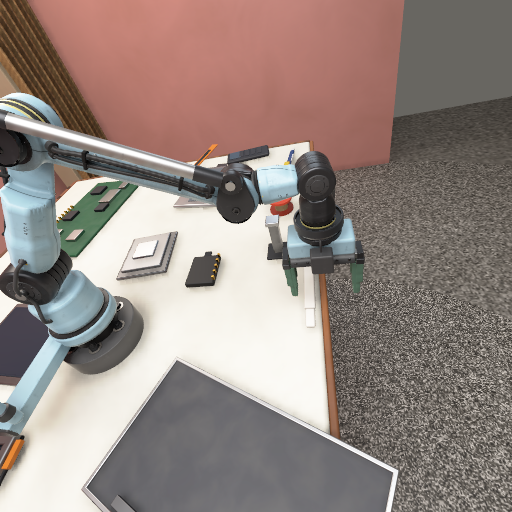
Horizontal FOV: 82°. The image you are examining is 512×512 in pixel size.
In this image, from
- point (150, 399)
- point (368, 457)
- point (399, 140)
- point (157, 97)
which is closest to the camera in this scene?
point (368, 457)

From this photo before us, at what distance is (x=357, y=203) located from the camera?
76.51 inches

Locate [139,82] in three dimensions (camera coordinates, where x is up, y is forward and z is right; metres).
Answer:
(1.169, 1.976, -0.785)

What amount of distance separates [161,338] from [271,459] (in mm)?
311

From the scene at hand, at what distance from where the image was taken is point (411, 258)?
5.003 ft

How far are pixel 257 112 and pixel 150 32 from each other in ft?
2.574

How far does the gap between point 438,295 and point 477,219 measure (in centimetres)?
60.5

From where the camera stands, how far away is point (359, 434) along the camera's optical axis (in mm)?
1031

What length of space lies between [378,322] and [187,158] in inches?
72.64

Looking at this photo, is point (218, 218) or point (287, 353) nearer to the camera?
point (287, 353)

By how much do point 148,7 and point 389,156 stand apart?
1814 millimetres

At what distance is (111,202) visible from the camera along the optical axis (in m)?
1.065

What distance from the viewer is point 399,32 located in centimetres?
165.8

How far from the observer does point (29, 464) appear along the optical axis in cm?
47.6

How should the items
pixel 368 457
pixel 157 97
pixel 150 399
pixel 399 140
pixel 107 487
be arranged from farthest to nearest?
1. pixel 399 140
2. pixel 157 97
3. pixel 150 399
4. pixel 107 487
5. pixel 368 457

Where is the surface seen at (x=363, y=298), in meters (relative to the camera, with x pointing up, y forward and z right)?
(-0.206, 1.419, 0.520)

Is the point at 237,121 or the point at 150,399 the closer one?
the point at 150,399

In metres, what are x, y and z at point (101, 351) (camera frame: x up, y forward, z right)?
(-0.179, 0.549, -0.289)

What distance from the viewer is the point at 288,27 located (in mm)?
1691

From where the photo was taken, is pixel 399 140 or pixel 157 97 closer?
pixel 157 97

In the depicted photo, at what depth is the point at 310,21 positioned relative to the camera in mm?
1662

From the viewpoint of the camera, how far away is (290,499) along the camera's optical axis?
14.34 inches

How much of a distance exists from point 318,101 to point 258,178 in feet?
6.213
